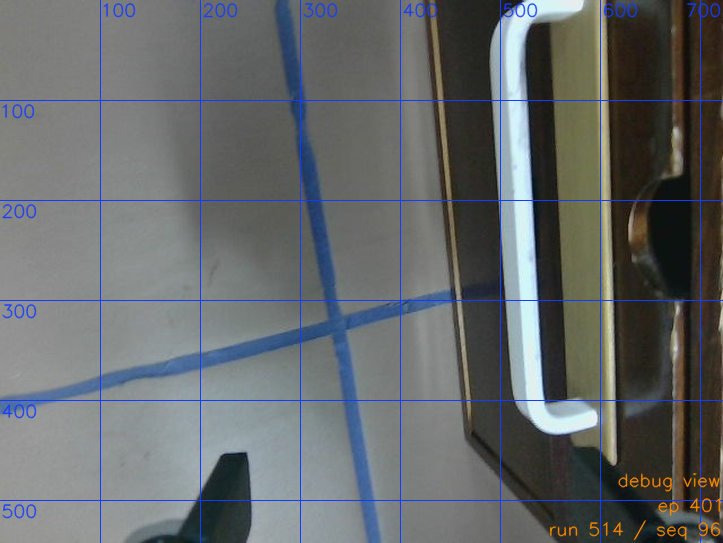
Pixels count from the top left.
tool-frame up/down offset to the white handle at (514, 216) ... Up: 7.5 cm
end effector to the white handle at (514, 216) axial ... 5.8 cm
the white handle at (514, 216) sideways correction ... Right: 4.8 cm
